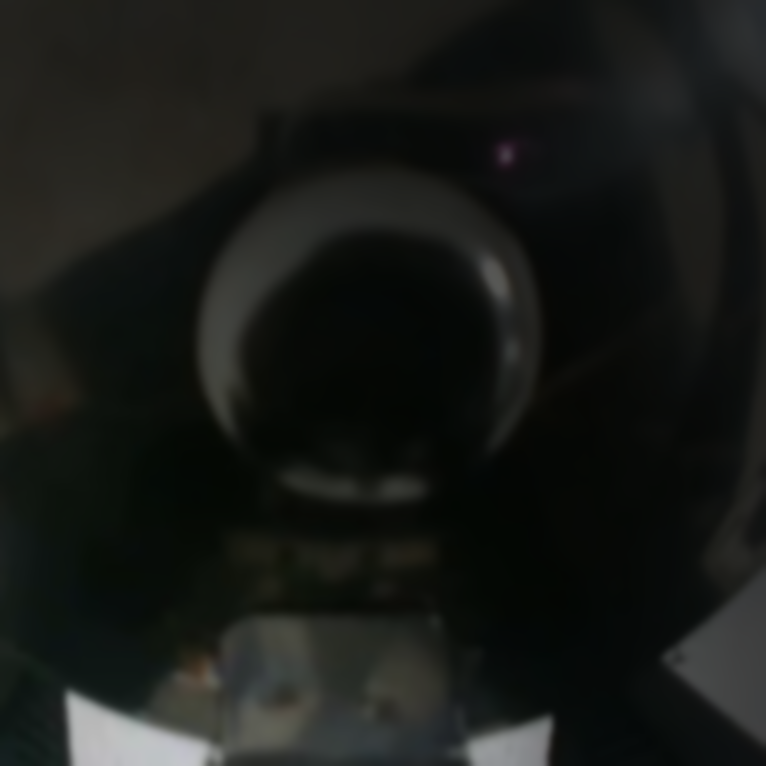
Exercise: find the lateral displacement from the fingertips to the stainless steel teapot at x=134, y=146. It's 1.3 centimetres left.
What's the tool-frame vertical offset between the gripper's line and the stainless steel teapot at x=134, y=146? 6.0 centimetres up.
